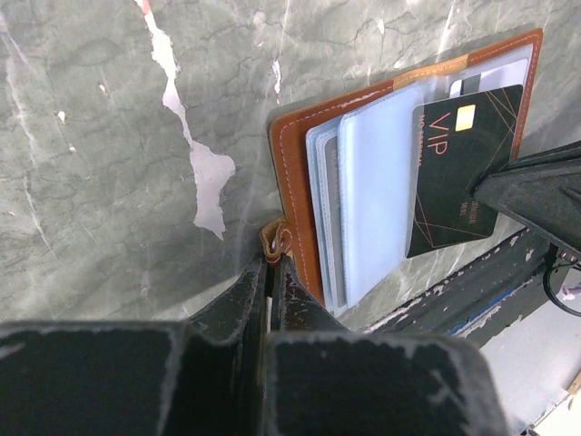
- Do you think pixel (464, 60) or pixel (121, 40) is closer to the camera?
- Pixel (121, 40).
- Which object, pixel (44, 40) or pixel (323, 26), has more distance to the camera?
- Pixel (323, 26).
- Any idea how far pixel (141, 315) is from pixel (44, 40)?
- Around 9.5 cm.
- How far does the camera sit from pixel (109, 133)?
- Around 10.5 cm.
- the camera and pixel (95, 182) more than 19 cm apart? Yes or no?
- No.
